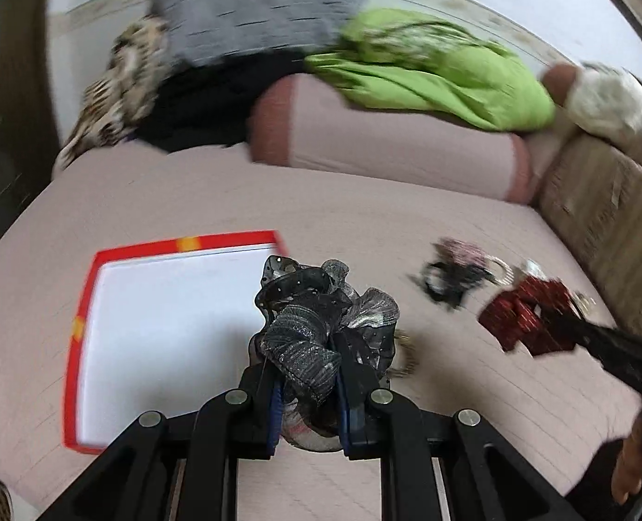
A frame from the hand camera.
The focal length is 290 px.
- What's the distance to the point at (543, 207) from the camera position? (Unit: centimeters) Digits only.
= 68.2
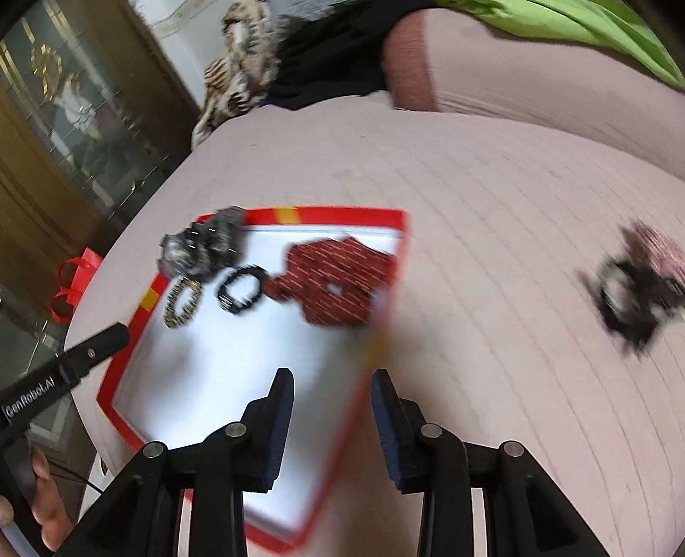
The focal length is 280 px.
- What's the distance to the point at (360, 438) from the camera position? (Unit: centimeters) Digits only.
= 15.8
